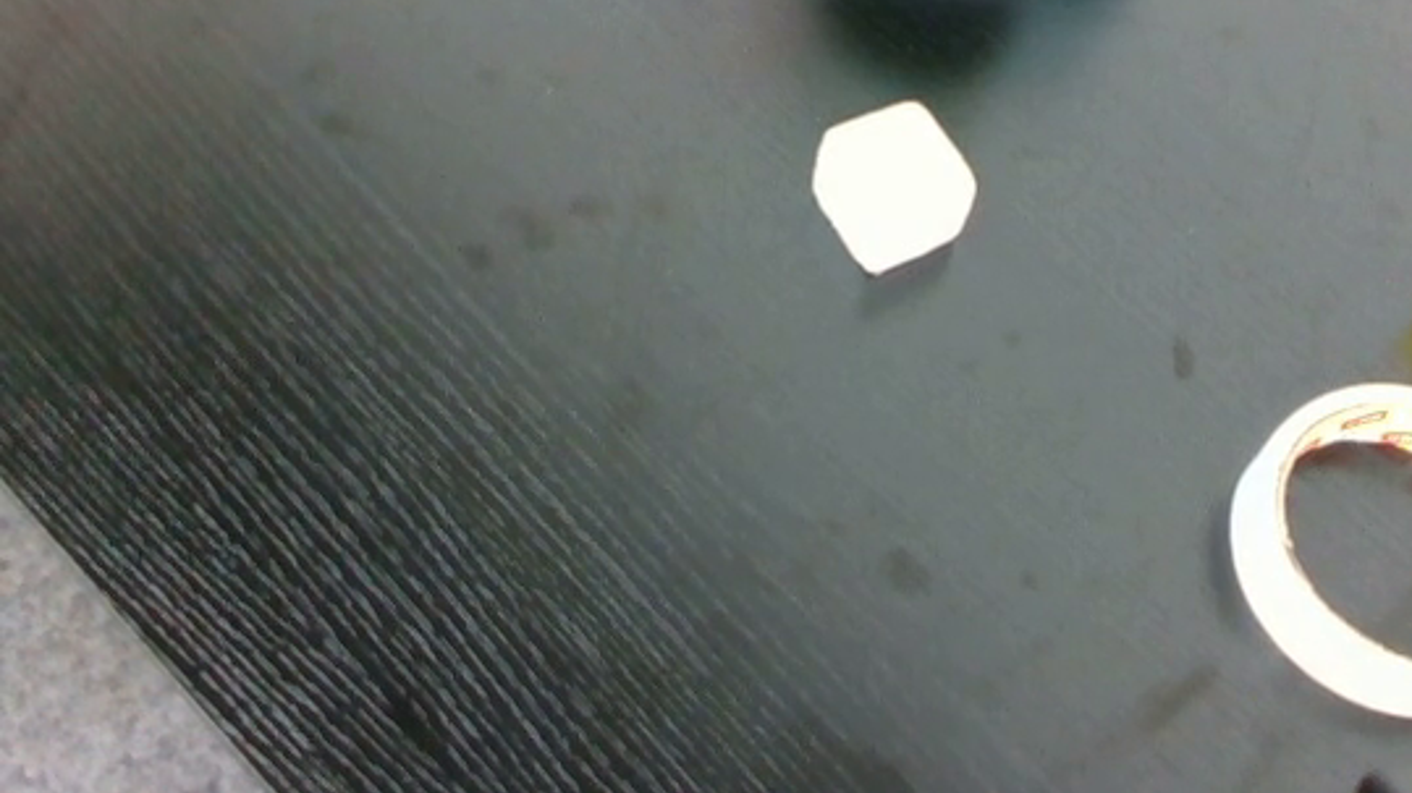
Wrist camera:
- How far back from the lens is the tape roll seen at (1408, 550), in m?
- 0.449 m
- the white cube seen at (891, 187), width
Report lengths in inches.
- 1.7 in
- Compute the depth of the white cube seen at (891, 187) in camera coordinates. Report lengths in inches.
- 17.9 in
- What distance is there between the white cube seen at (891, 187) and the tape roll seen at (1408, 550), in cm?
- 17.9 cm
